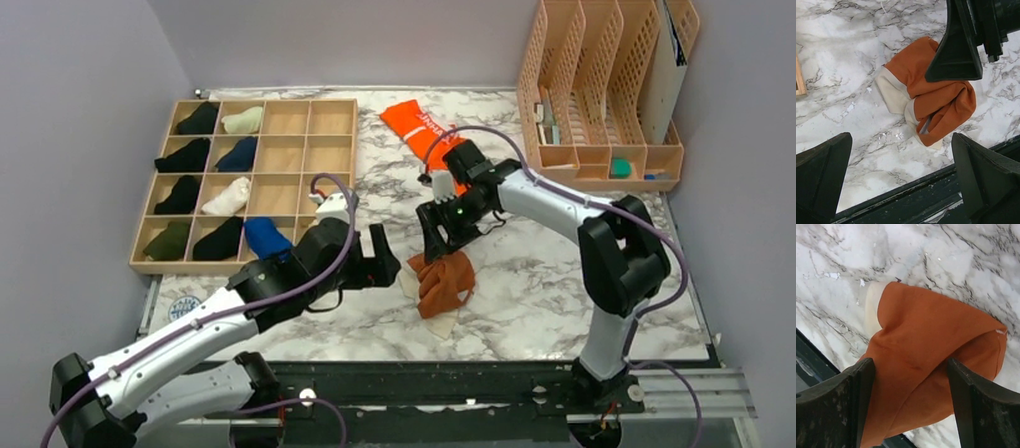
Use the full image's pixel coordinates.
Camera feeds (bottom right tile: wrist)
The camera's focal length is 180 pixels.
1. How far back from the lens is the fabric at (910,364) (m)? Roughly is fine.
Roughly 0.15 m.
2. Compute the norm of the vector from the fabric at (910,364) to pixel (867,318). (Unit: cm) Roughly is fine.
Estimated: 10 cm.
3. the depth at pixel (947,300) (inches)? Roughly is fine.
The camera is 6 in from pixel (947,300).
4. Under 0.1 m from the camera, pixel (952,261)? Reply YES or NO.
NO
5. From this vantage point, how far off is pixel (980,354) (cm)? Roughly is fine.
14 cm.
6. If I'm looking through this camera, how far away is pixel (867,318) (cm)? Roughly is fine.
Roughly 22 cm from the viewpoint.
